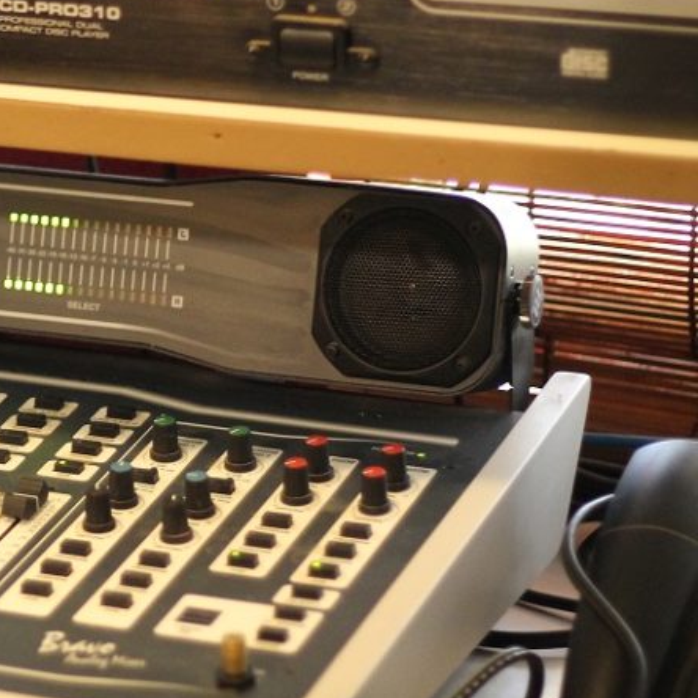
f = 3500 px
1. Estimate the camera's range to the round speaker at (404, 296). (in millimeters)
1450 millimeters.
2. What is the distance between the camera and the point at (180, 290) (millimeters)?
1476 millimeters.
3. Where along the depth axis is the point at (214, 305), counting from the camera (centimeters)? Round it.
147 centimeters.
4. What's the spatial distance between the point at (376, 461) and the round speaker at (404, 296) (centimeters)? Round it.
9 centimeters.
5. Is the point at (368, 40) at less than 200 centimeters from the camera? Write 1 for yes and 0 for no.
1
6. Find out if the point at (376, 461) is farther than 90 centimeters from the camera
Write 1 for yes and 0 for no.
1
